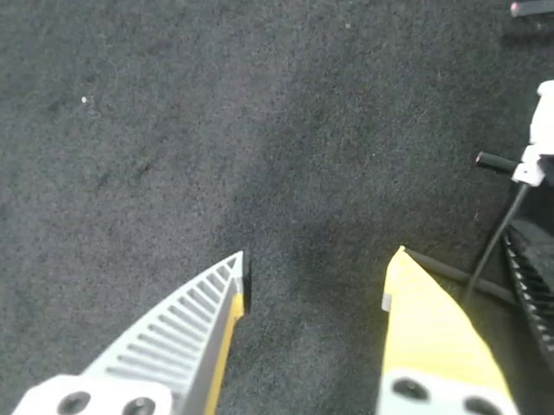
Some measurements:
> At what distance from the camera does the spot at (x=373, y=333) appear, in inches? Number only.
6.3
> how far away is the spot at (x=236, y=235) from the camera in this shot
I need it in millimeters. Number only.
156
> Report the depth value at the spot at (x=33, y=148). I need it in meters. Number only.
0.152
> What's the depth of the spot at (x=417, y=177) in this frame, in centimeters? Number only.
15.4
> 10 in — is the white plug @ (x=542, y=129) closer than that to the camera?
yes
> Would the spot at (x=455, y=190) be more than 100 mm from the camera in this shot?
yes
